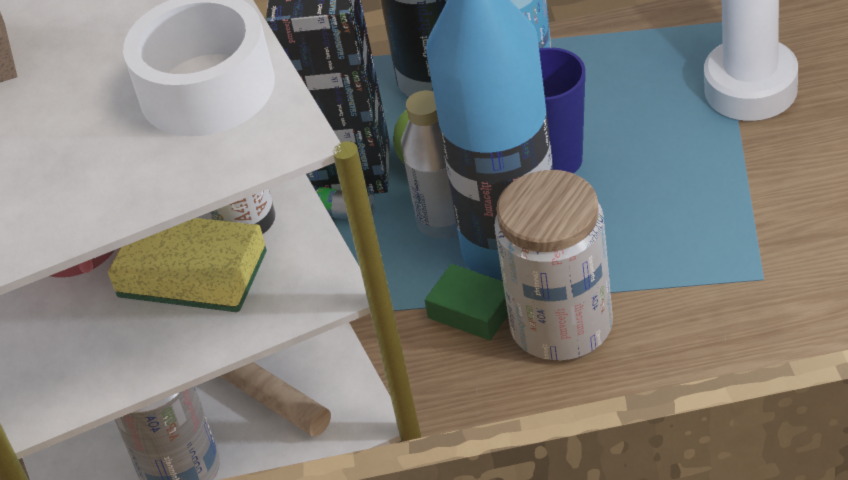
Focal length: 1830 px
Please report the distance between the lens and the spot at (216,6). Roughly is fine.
1.3 m
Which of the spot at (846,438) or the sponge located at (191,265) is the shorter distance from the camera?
the spot at (846,438)
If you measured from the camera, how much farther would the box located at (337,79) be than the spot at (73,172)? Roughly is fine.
0.3 m
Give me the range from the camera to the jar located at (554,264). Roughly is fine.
1.4 m
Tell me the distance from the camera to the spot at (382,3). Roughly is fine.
1.7 m
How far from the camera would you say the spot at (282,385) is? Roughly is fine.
1.5 m
